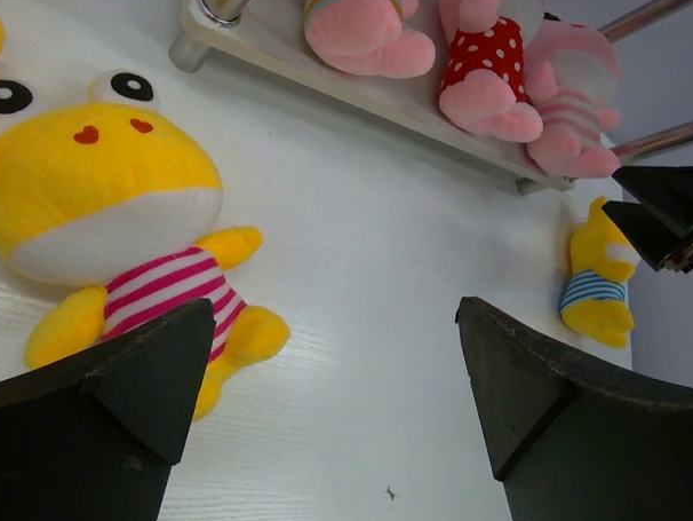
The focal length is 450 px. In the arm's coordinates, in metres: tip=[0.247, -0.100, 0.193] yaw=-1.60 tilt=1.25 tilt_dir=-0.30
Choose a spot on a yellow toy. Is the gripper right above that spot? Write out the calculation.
Yellow toy: pixel (104, 198)
Going straight down, the gripper lands at: (167, 341)
Offset right in the picture ~ -0.059 m
Offset up in the picture ~ 0.058 m
Picture right, in the arm's axes = (cos(yaw), sin(yaw)) = (cos(-1.60), sin(-1.60)) = (-0.029, -1.000)
Picture up, in the arm's axes = (-sin(yaw), cos(yaw)) = (1.000, -0.029)
Move = offset right * picture right + offset up * picture up = -0.059 * (-0.029, -1.000) + 0.058 * (1.000, -0.029) = (0.060, 0.057) m
Goal = tip + move = (0.247, -0.100) + (0.060, 0.057) = (0.307, -0.043) m
Distance to move = sqrt(0.060**2 + 0.057**2) = 0.083 m
Lined up (within 0.02 m)? 0.083 >= 0.02, so no
